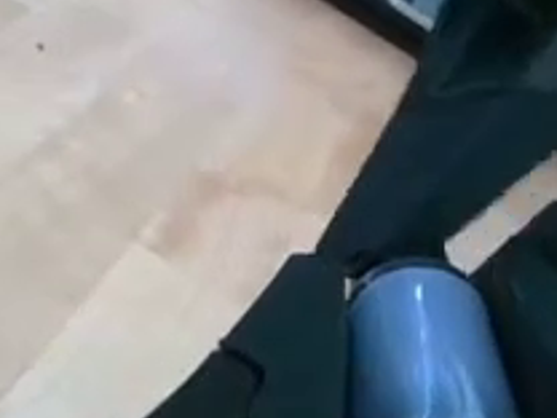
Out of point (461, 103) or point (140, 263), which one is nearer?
point (461, 103)

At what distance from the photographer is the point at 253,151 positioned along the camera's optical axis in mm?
363

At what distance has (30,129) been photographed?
0.317 m

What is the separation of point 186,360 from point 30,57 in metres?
0.141

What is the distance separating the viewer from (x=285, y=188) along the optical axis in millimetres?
356

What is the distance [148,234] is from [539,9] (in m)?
0.196

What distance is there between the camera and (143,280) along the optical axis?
0.293m

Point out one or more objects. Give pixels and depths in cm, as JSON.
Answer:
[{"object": "small nail polish bottle", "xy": [424, 413], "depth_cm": 7.8}]

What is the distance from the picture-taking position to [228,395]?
0.228 feet

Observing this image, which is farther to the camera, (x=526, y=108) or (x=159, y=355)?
(x=159, y=355)

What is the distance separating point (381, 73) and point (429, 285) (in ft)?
1.210

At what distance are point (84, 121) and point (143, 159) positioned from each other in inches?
1.03

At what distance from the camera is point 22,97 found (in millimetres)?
326

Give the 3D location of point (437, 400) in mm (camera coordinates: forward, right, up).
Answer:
(79, 15, -17)

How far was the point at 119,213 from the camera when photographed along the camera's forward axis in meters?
0.308

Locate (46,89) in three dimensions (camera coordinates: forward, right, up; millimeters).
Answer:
(334, -87, 46)

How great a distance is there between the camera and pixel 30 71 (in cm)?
33.7
